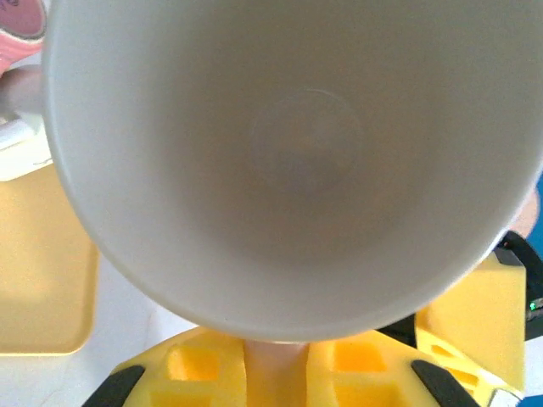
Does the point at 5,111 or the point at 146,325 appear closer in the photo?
the point at 5,111

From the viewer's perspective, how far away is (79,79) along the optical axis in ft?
0.21

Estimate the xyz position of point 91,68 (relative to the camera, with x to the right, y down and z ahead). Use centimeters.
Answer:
(-3.5, -2.6, 6.5)

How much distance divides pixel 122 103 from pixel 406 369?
7.7cm

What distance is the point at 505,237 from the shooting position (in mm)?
213

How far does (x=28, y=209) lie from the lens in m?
0.33

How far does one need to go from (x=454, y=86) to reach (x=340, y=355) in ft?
0.20

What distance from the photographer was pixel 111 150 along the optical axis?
6.7cm

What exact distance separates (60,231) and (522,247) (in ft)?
1.35

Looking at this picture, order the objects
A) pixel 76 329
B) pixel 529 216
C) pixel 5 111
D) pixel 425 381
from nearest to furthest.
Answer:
pixel 425 381 < pixel 5 111 < pixel 76 329 < pixel 529 216

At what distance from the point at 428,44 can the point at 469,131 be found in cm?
2.1

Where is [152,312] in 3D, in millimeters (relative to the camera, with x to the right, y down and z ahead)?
(-170, 156, 473)

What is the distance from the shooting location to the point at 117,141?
0.07 m

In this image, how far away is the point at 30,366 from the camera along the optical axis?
0.29m

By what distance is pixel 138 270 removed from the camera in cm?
5.7

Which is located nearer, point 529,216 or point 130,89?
point 130,89

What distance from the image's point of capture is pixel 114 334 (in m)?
0.39

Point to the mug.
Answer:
[305,153]
